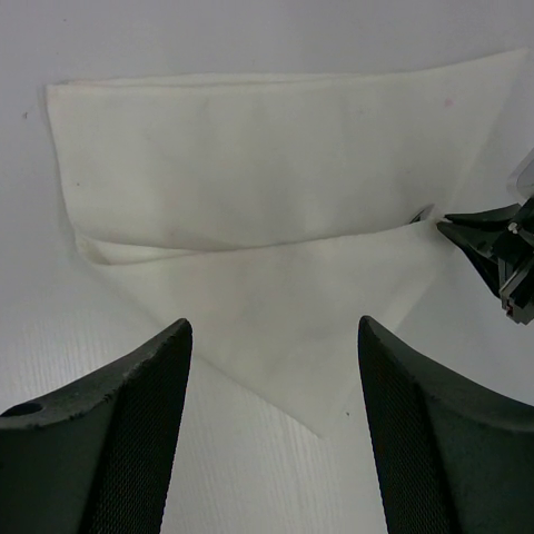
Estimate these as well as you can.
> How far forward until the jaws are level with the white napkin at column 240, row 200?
approx. 20.4 cm
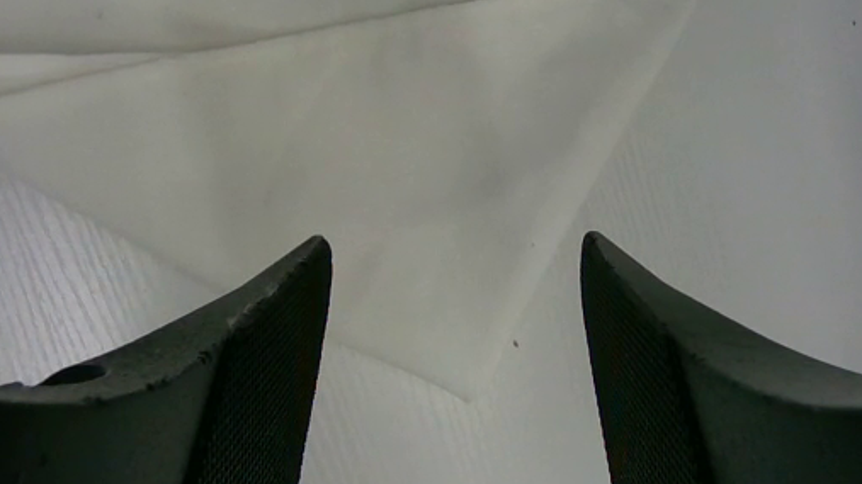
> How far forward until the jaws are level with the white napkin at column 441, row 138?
approx. 11.1 cm
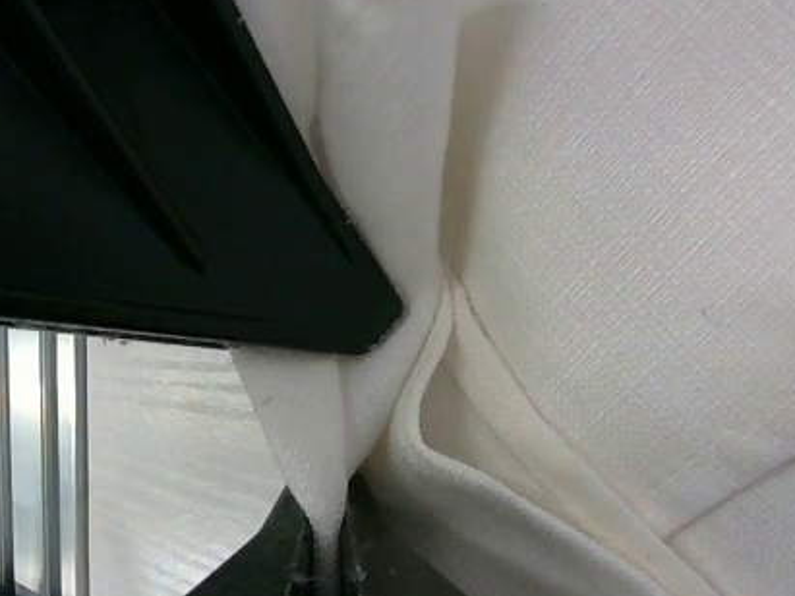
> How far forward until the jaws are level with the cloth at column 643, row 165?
approx. 1.8 cm
